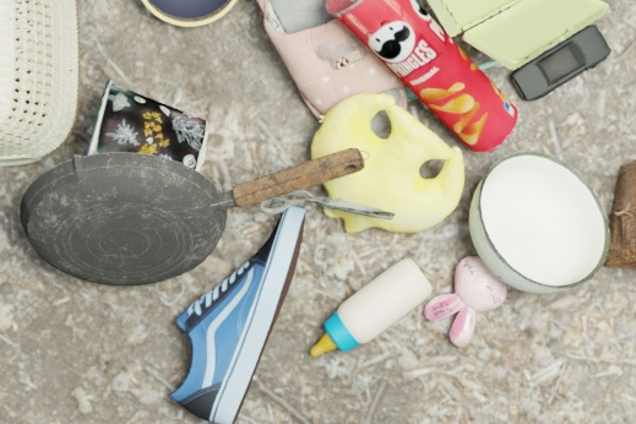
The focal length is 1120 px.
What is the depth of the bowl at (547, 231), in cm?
117.8
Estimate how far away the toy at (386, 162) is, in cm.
117.9
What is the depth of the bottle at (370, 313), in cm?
119.1
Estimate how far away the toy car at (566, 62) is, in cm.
122.2
